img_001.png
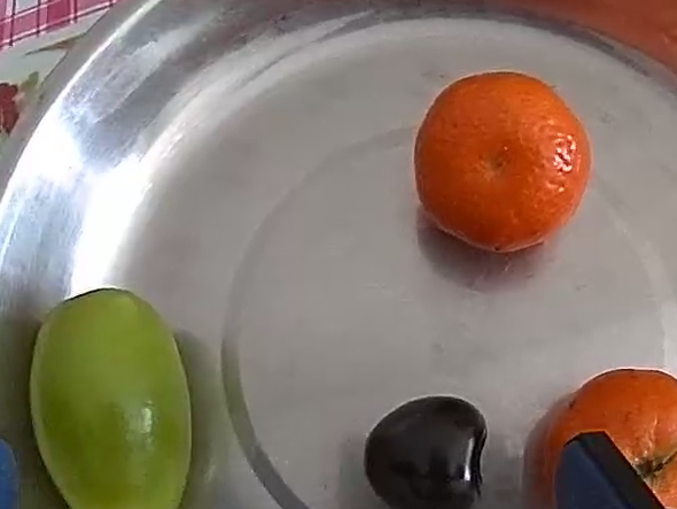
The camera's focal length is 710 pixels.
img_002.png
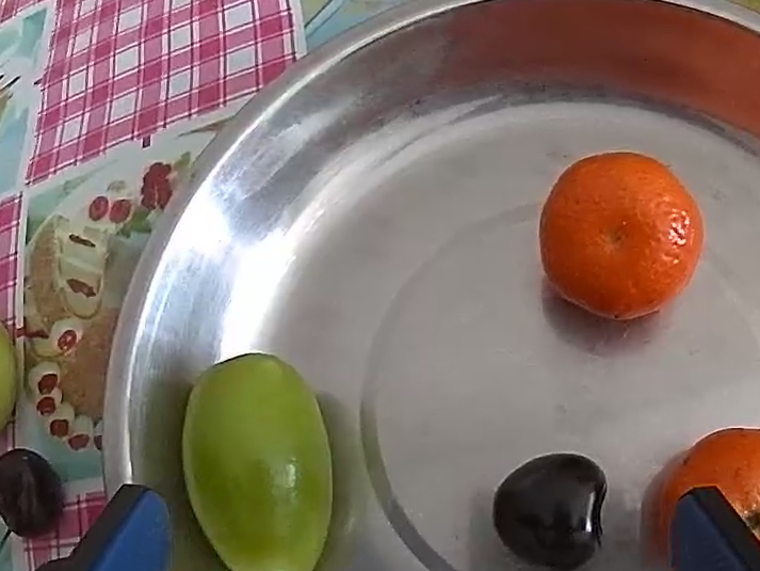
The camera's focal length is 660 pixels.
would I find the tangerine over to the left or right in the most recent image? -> right
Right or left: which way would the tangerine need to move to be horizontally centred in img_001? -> left
